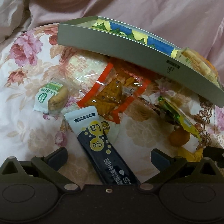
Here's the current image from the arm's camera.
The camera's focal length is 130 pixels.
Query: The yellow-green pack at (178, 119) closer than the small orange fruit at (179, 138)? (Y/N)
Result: Y
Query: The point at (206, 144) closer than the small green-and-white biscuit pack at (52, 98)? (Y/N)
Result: N
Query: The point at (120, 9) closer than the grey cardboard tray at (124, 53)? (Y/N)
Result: N
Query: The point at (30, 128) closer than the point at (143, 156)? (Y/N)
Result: Y
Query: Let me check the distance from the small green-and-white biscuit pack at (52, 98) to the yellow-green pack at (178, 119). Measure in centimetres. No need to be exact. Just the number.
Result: 17
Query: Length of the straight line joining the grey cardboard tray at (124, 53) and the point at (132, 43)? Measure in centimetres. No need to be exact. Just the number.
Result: 2
